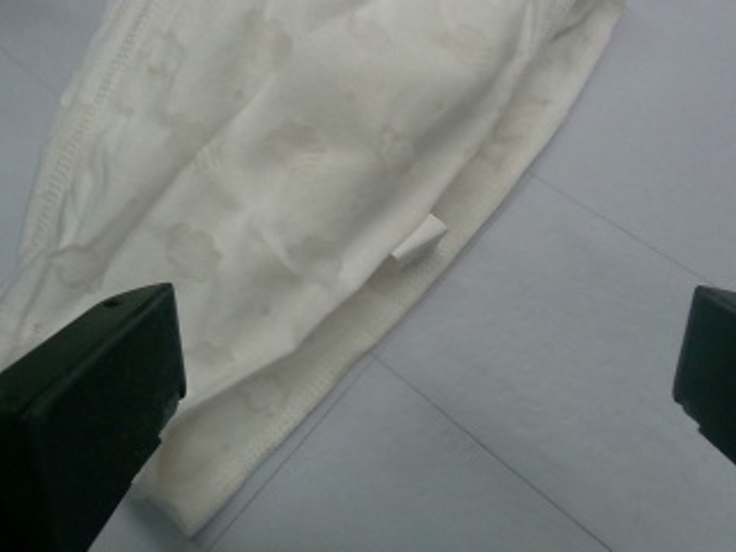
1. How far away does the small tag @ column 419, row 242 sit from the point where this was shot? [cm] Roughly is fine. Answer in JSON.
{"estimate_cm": 15}
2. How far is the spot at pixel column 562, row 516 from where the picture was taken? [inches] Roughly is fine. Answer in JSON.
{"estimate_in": 6}
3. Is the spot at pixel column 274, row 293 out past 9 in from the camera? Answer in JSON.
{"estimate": false}
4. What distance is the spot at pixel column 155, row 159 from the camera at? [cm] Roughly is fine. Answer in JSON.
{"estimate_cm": 14}
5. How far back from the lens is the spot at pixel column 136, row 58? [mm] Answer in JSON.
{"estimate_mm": 149}
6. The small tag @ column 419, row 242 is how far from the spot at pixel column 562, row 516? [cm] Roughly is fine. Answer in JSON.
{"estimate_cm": 9}
